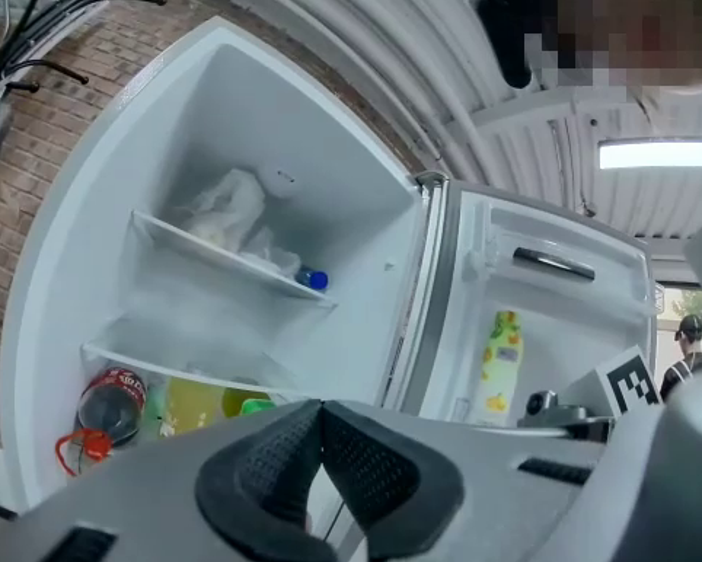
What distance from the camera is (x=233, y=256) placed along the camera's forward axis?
32.4 cm

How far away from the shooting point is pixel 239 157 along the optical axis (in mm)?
378

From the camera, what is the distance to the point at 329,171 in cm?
39.6

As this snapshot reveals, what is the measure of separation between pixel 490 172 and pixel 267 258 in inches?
70.37

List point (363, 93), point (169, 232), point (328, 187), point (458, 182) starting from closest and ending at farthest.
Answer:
point (169, 232), point (458, 182), point (328, 187), point (363, 93)

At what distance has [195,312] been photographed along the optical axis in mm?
496

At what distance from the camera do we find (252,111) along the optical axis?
28.2 centimetres

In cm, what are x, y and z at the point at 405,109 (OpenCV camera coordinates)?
(35.8, -105.4, 118.7)

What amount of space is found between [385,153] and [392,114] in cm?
127.2

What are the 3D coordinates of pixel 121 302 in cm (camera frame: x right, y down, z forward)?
(-45.3, 3.4, 30.2)

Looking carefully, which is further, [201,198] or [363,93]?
[363,93]

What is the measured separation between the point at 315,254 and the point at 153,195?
0.408 m

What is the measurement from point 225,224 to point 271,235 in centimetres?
10.1

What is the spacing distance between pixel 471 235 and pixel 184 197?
0.601 meters

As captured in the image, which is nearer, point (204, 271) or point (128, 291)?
point (128, 291)

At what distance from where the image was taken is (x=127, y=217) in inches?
8.28

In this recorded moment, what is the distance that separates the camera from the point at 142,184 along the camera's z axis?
0.213 metres

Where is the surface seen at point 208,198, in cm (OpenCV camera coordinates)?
(-28.6, -17.6, 38.7)

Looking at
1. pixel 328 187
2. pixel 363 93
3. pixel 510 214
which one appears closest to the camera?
pixel 510 214

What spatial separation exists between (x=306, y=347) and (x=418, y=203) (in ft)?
1.303

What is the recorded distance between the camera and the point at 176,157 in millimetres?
298

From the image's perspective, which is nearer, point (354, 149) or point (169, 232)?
point (169, 232)

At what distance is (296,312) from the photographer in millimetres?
574
